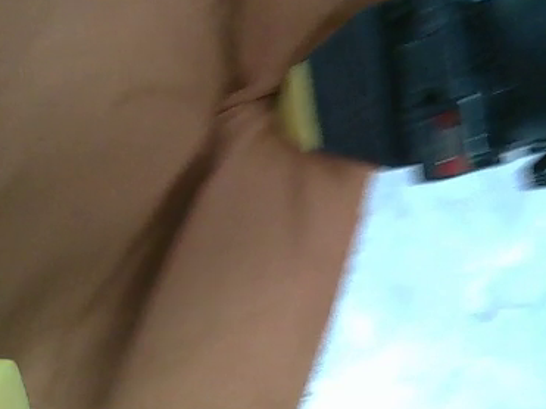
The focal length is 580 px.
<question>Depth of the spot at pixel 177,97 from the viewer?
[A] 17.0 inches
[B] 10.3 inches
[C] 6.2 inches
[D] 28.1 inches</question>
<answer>B</answer>
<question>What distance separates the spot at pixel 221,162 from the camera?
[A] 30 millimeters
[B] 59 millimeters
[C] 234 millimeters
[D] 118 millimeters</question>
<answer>C</answer>
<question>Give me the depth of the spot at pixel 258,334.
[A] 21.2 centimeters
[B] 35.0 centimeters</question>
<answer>A</answer>
